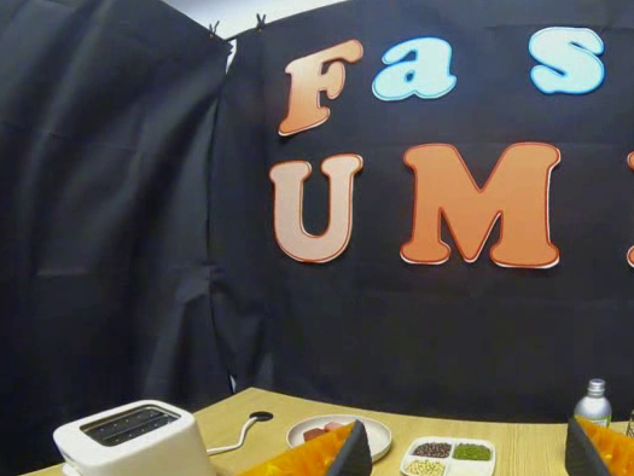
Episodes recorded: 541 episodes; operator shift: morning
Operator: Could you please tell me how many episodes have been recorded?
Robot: 541 episodes
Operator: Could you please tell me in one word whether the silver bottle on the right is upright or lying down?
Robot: Upright
Operator: Camera-to-divided dish at pixel (x=449, y=460) range in cm? Round it.
Robot: 54 cm
Operator: Determine whether the point at (x=556, y=244) is positioned at a distance of less than 100 cm from the camera.
Robot: Yes
Operator: Taking 200 cm as the threshold, is the point at (x=255, y=198) beyond it from the camera?
Robot: No
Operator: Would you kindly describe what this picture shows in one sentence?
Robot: A wooden table holds a white toaster, a black and white utensil, a plate of reddish food, a divided dish of small items and a silver bottle, in front of a black curtain decorated with large orange and light blue letters, with orange gripper fingers at the bottom edge.
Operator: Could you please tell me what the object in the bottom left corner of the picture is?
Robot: It is a white toaster.
Operator: Report the depth difference of the point at (x=486, y=48) with respect to the bottle at pixel (x=593, y=402). (Unit: cm) Round it.
Robot: 44 cm
